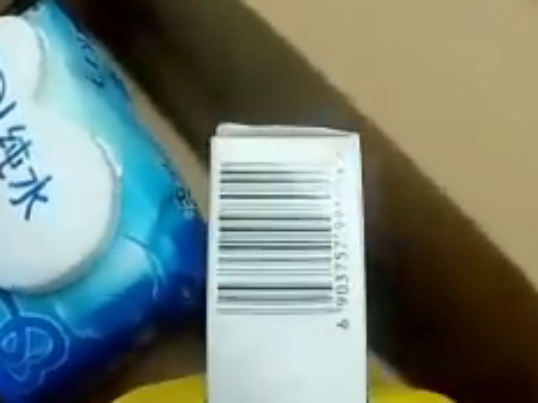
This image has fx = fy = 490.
Query: Verify: width of the barcode > 0.0098 metres? Answer in JSON.
Result: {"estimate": true}
Query: Which sits closer to the camera, the barcode or the wipe pack at (61, 223), in this frame? Answer in JSON.
Result: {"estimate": "barcode"}
